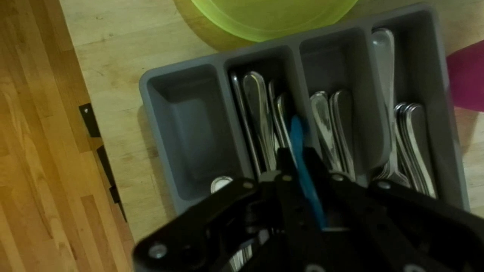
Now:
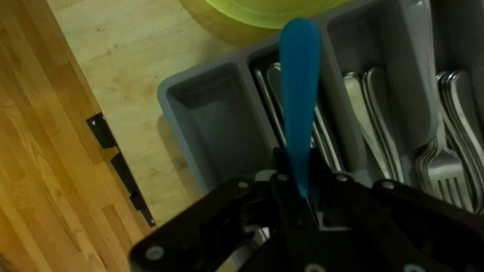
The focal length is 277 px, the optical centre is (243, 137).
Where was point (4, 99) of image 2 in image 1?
[2, 75]
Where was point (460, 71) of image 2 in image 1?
[416, 104]
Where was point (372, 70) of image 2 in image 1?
[339, 91]
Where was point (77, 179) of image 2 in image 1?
[61, 164]
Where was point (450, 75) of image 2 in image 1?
[408, 106]
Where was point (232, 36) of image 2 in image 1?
[218, 42]
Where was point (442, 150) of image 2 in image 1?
[393, 173]
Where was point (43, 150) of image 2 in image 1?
[32, 130]
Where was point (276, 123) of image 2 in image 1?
[245, 126]
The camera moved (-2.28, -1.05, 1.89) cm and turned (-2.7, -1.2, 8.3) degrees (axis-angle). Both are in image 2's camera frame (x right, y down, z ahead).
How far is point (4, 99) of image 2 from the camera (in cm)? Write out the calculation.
Same point in image 1: (2, 75)
Lens distortion: small
Corrected for the turn = (2, 75) rotated by (2.7, 1.2, -8.3) degrees = (3, 97)
Shift in y = 97 - 99 = -2 px, too small to triangulate
Estimated depth ≈ 113.6 cm
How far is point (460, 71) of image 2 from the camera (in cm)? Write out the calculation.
Same point in image 1: (416, 104)
Lens distortion: small
Corrected for the turn = (416, 104) rotated by (2.7, 1.2, -8.3) degrees = (418, 64)
Shift in x = 418 - 460 = -42 px
Pixels from centre = 418 - 243 = 175 px
Depth = (focal length × move right - pixels from centre × move ahead) / shift = (277 × (-2.28) - 175 × 1.89) / (-42) = (-631.56 - 330.75) / (-42) = -962.31 / (-42) = 22.9 cm
